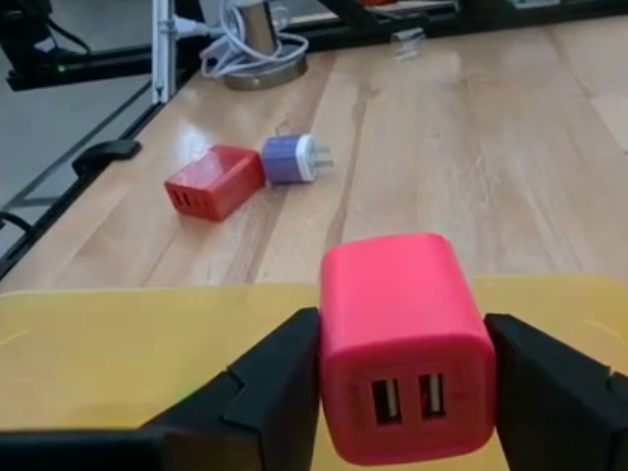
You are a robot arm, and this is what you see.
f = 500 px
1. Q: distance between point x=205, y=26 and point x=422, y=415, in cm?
Around 58.9 cm.
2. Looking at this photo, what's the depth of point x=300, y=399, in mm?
Approximately 79 mm.
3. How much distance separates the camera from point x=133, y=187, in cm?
That's 41.4 cm.
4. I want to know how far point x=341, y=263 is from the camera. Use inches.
That's 4.3 in.
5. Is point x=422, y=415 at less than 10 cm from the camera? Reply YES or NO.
YES
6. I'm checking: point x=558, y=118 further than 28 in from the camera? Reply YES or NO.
NO
